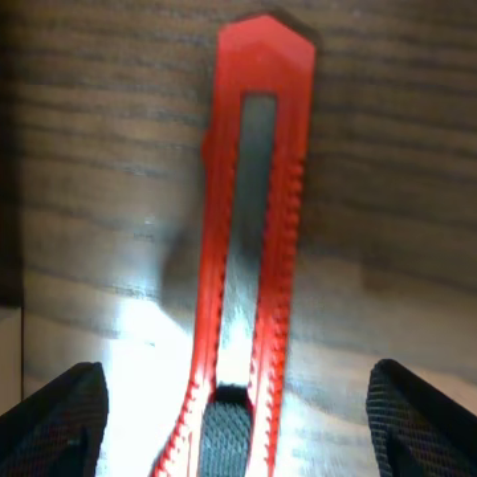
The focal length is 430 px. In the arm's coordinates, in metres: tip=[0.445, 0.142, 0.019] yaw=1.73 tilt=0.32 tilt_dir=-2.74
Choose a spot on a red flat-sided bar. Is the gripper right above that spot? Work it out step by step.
Red flat-sided bar: at (264, 60)
Spot straight below the gripper: (241, 358)
Offset right in the picture ≈ 0.005 m
Offset up in the picture ≈ 0.076 m
Picture right, in the arm's axes = (cos(yaw), sin(yaw)) = (cos(1.73), sin(1.73)) = (-0.159, 0.987)
Picture up, in the arm's axes = (-sin(yaw), cos(yaw)) = (-0.987, -0.159)
Move = offset right × picture right + offset up × picture up = 0.005 × (-0.159, 0.987) + 0.076 × (-0.987, -0.159) = (-0.076, -0.007) m
Target = tip + move = (0.445, 0.142) + (-0.076, -0.007) = (0.369, 0.135) m
Length of the move = √((-0.076)² + (-0.007)²) = 0.076 m
Lined up (within 0.02 m)? 0.076 ≥ 0.02, so no
